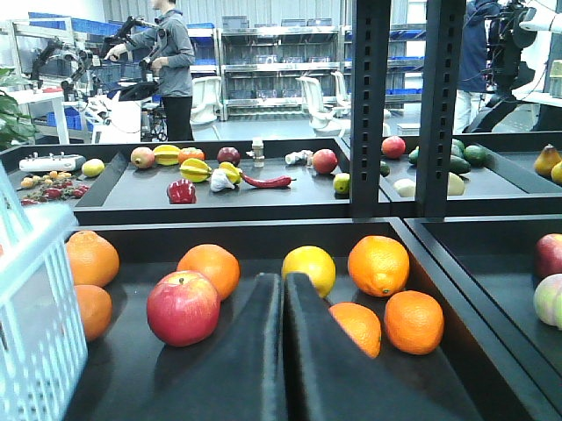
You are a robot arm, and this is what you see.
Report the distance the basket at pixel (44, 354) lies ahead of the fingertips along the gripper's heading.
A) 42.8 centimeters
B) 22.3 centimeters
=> B) 22.3 centimeters
